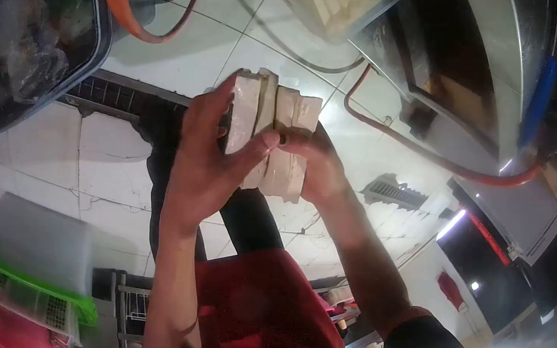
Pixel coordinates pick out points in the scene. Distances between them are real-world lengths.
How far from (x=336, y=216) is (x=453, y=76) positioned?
2.516 ft

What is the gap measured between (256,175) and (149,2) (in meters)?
0.60

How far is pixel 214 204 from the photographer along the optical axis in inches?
8.08

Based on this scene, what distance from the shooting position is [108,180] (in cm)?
73.5

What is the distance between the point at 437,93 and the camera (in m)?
0.67

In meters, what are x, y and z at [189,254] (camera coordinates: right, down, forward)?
(-0.093, 0.085, 0.221)

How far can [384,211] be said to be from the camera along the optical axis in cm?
161.1

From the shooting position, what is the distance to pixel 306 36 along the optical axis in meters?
0.63

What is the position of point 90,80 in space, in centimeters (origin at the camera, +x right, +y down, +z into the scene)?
(-58.8, -28.4, 49.8)

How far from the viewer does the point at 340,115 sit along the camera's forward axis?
0.89m

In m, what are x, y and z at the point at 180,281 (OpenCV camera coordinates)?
(-0.103, 0.115, 0.212)

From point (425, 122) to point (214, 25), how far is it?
101.0cm

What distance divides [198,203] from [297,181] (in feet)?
0.37

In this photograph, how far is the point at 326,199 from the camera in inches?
11.05

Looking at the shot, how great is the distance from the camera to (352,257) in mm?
299

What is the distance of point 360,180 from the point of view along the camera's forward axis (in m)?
1.26
